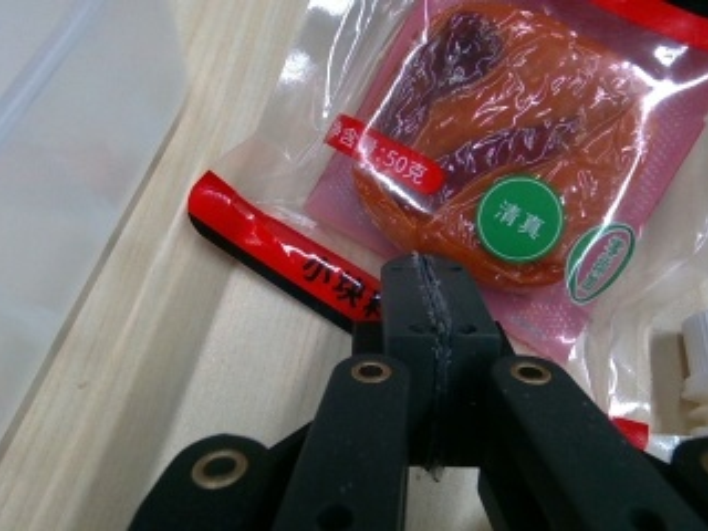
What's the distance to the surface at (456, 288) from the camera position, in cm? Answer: 8.5 cm from the camera.
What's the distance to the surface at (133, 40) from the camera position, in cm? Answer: 9.9 cm from the camera.
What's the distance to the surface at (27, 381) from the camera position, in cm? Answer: 10.1 cm from the camera.
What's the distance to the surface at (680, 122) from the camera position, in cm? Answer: 9.9 cm from the camera.
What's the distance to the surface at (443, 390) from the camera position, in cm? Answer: 6.9 cm from the camera.
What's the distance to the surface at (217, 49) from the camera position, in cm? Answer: 14.9 cm from the camera.
